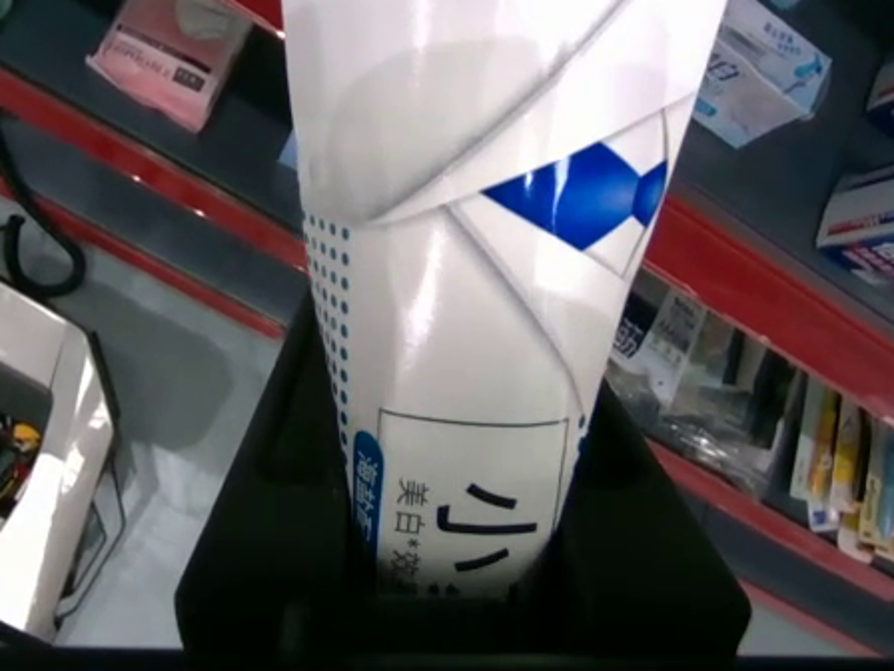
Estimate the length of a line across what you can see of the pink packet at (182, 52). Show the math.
True size ≈ 11.6 cm
Opposite edges: (119, 13), (224, 78)
Apparent size = √((224 − 119)² + (78 − 13)²) = 123 px
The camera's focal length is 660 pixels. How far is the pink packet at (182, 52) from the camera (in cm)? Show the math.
Depth = focal length × true size / apparent size = 660 × 11.6 / 123 = 62.2 cm
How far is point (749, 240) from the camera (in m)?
0.307
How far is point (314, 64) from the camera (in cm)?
6.1
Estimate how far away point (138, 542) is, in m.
1.142
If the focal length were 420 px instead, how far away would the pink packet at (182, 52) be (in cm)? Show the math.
Depth = focal length × true size / apparent size = 420 × 11.6 / 123 = 39.6 cm
